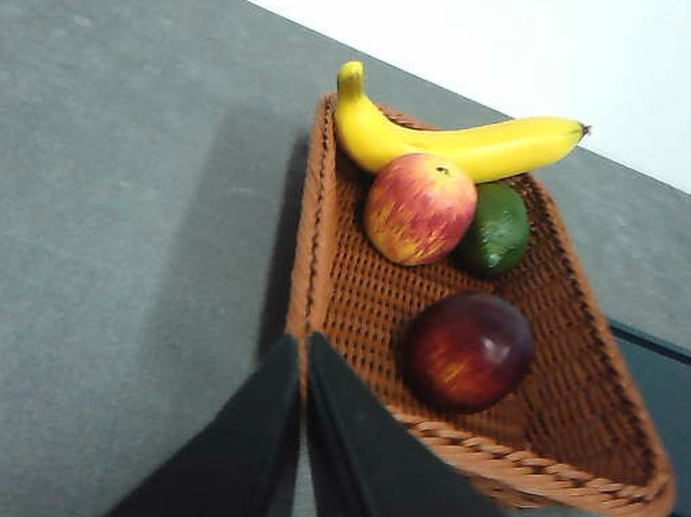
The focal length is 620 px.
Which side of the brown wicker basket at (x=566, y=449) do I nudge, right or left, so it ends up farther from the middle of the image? left
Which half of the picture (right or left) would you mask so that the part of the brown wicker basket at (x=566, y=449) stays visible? left
